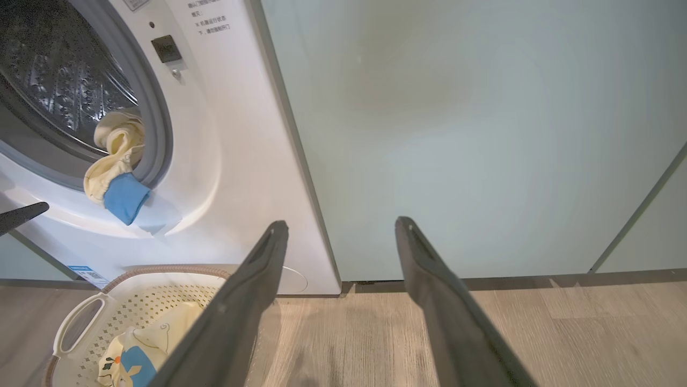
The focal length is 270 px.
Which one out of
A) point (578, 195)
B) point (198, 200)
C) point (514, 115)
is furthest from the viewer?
point (198, 200)

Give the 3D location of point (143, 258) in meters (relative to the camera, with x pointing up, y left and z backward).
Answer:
(-0.122, 0.386, -0.493)

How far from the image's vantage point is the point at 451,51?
0.220 m

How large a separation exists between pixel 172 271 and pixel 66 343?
0.650 ft

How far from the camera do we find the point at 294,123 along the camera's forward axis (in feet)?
0.917

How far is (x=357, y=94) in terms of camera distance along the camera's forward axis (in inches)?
9.83

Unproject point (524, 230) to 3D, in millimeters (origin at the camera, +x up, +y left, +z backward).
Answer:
(-50, -257, -367)

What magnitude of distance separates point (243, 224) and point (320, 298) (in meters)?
0.260

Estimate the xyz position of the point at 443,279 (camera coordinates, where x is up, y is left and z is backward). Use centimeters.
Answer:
(-2.4, -2.9, -7.6)

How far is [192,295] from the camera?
533mm

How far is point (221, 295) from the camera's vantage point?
0.072 metres

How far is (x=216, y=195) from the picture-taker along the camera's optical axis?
357 millimetres

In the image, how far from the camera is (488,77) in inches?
9.11

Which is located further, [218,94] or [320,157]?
[320,157]

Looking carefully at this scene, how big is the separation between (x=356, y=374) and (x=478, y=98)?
0.461 meters

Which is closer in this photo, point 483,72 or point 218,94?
point 483,72

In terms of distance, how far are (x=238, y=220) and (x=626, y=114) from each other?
47.6 centimetres

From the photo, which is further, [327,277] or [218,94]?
[327,277]

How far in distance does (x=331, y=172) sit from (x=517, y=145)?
0.207 m

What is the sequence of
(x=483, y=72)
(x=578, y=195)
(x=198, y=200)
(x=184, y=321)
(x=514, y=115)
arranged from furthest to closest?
1. (x=184, y=321)
2. (x=198, y=200)
3. (x=578, y=195)
4. (x=514, y=115)
5. (x=483, y=72)

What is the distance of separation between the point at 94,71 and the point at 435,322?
0.777 metres

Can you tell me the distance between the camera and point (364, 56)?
22.6cm

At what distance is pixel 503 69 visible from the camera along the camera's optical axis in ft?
0.743
